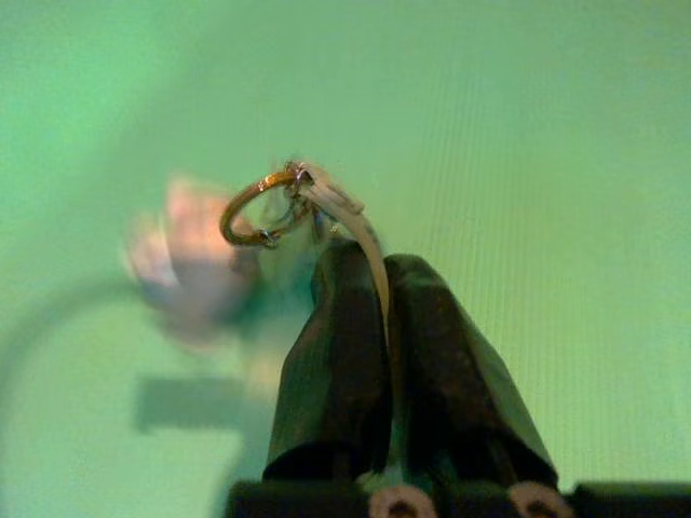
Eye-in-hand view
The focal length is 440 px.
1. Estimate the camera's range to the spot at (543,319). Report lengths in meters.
0.145 m
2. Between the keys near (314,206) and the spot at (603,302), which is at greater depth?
the spot at (603,302)
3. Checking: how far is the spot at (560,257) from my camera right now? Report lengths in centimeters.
15.8 cm
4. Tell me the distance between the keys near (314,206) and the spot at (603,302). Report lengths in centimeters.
10.8 cm
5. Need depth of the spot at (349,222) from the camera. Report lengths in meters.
0.103 m
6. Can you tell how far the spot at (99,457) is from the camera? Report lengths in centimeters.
11.5 cm
